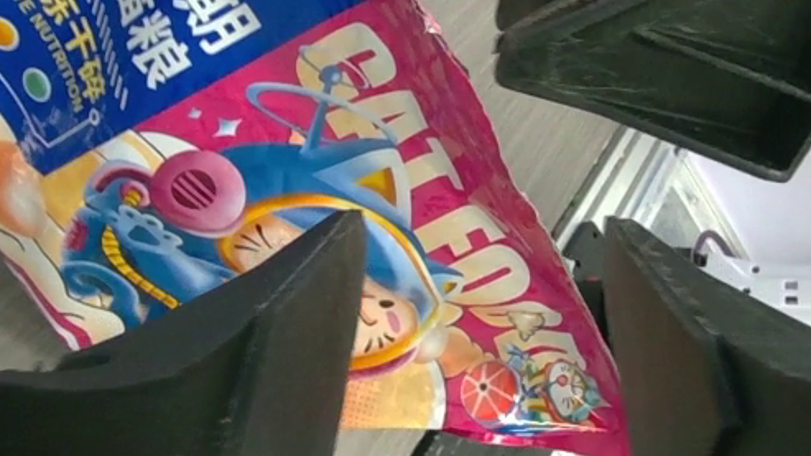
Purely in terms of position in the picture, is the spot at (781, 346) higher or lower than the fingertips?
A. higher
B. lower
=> B
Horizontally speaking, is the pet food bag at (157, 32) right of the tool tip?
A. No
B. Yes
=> A
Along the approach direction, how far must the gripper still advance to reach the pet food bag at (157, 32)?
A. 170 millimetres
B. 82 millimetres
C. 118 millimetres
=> B
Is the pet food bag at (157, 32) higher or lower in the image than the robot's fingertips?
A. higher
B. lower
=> A
